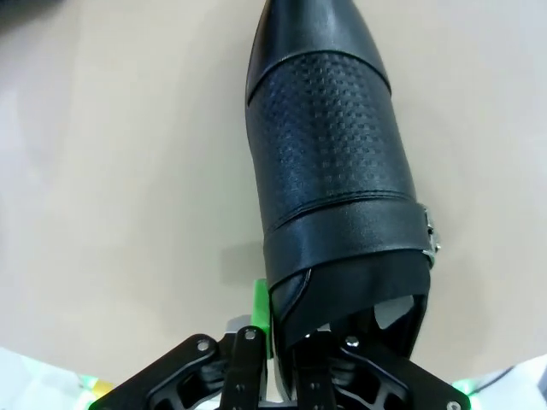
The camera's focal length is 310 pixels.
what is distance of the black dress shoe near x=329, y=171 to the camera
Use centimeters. 11.2 centimeters
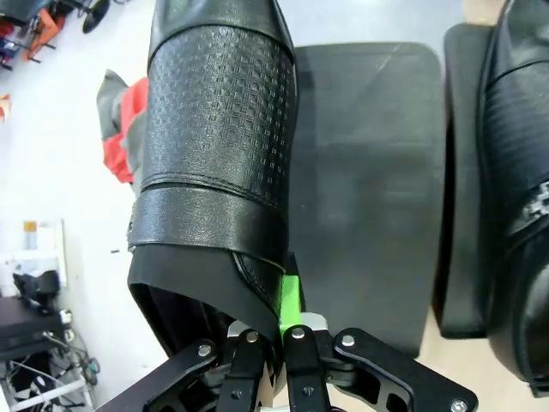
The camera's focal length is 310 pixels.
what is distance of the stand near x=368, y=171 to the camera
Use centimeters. 21.8 centimeters
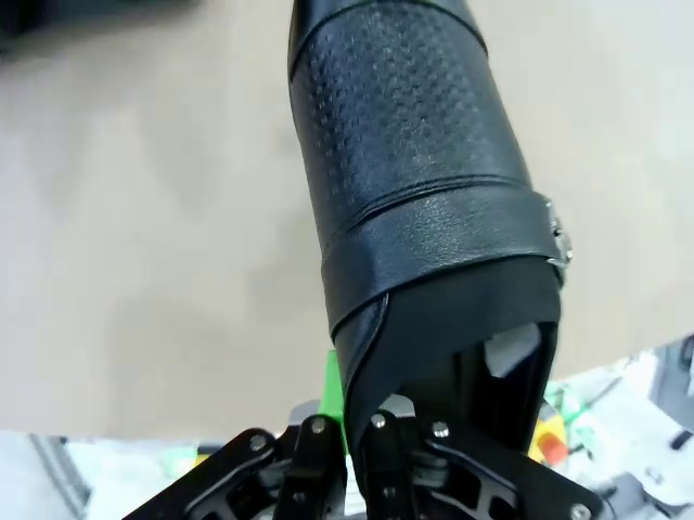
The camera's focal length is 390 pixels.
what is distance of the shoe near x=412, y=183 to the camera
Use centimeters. 10.0 centimeters
